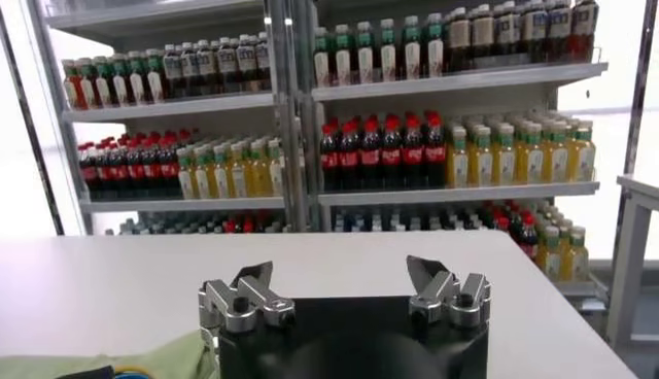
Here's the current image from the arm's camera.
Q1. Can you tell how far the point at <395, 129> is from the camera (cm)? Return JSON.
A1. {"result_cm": 111.9}

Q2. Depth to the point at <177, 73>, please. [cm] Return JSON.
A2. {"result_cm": 120.6}

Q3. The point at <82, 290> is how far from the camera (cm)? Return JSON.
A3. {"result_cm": 50.8}

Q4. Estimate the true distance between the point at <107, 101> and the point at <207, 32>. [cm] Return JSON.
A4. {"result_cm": 47.9}

